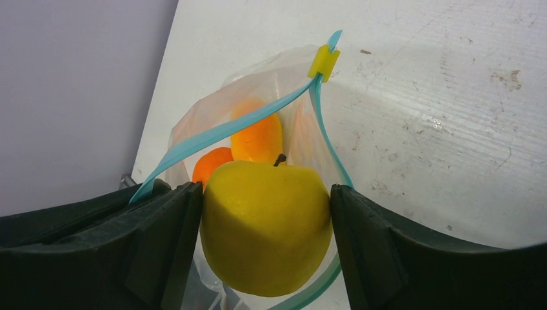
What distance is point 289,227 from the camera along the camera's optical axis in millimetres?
126

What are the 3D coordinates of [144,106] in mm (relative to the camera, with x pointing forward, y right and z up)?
(579, -263, 100)

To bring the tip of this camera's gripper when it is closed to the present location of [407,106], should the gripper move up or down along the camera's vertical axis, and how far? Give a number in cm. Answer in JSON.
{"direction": "up", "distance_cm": 6.4}

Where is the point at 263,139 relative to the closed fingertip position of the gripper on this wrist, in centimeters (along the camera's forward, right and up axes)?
(16.6, -0.6, 3.5)

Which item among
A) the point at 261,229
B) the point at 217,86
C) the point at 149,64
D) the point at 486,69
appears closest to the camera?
the point at 261,229

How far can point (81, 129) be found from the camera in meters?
0.508

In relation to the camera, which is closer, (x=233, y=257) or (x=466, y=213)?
(x=233, y=257)

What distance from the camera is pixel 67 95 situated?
0.470 metres

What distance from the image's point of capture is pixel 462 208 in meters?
0.231

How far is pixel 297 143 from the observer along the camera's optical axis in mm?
337

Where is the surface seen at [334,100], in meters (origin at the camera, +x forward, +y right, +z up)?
(0.310, 0.070, 0.060)

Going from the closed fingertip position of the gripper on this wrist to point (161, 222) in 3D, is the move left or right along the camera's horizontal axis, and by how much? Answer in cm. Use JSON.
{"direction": "left", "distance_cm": 3.5}

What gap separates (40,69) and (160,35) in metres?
0.207

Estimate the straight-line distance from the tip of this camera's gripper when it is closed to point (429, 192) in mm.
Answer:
174

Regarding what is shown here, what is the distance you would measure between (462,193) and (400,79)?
11.6cm

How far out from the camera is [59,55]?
440 mm

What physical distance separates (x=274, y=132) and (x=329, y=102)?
0.071 metres

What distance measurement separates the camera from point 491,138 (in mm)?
222

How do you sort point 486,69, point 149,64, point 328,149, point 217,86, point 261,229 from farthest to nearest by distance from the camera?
point 149,64 → point 217,86 → point 328,149 → point 486,69 → point 261,229

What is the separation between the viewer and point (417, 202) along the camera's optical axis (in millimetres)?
253

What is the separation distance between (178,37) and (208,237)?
47.1 centimetres

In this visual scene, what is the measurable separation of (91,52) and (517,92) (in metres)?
0.572

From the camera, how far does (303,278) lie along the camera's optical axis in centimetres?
13.8

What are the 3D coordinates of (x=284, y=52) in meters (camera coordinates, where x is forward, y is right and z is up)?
(0.357, 0.016, 0.130)

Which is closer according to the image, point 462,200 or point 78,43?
point 462,200

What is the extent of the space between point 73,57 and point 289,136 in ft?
1.276
